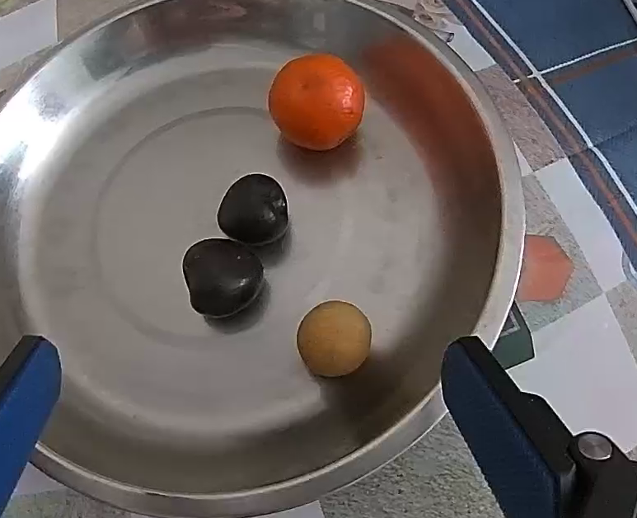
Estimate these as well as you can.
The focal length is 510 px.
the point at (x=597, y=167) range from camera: 0.21 meters
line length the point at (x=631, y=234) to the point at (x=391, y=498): 0.15 meters
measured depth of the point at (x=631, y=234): 0.19 meters
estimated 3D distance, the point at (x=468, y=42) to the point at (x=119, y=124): 0.18 meters
